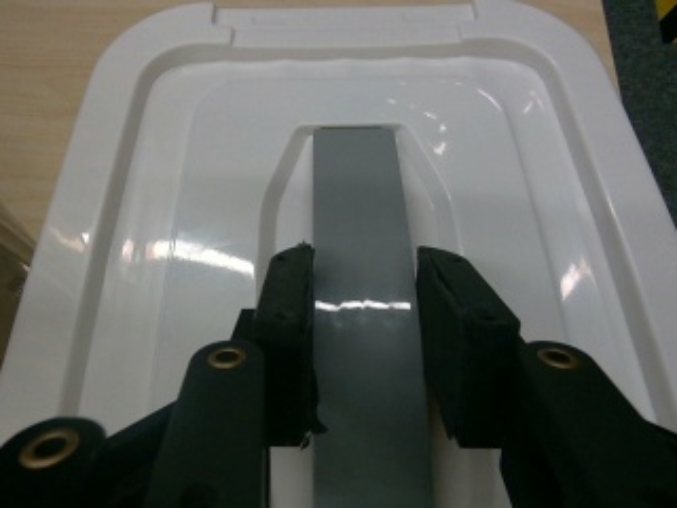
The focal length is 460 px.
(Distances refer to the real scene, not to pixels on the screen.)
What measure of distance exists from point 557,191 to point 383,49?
0.091 m

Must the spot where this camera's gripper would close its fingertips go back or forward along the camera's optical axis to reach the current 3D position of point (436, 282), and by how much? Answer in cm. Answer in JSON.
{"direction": "back", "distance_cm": 1.8}

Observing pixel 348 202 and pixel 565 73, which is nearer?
pixel 348 202

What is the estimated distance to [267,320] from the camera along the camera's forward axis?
2.98 inches

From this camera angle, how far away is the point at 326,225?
14.0 centimetres

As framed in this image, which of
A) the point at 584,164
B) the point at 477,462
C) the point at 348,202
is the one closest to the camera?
the point at 477,462

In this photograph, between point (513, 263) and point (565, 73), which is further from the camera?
point (565, 73)

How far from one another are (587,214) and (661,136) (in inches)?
38.07

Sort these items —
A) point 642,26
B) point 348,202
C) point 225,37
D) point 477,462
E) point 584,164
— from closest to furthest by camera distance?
point 477,462 < point 348,202 < point 584,164 < point 225,37 < point 642,26

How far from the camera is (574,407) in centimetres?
6.2

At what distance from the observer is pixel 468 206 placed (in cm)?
17.0

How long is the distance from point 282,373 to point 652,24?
133.6 centimetres

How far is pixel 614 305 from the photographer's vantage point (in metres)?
0.142

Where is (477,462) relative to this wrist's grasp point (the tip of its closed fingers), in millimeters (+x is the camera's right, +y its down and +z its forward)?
(28, 42, 0)

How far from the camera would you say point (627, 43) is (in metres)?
1.038

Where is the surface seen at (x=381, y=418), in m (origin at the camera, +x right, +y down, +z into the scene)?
(0.009, 0.034, 0.095)

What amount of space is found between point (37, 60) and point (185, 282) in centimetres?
14.4

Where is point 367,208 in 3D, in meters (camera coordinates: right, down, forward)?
(0.009, -0.014, 0.144)

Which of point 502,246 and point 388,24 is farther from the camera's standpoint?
point 388,24

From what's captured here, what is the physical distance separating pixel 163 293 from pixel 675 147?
1072 mm

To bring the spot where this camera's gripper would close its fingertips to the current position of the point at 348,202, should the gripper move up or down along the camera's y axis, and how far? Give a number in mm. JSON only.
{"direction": "up", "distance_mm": 25}

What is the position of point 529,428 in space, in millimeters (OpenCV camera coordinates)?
(28, 26, 68)

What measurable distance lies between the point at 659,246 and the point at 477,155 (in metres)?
0.068

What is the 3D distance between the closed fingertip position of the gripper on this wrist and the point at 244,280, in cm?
5.8

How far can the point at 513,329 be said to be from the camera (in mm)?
77

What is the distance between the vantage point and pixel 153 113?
188 millimetres

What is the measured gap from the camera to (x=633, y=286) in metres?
0.136
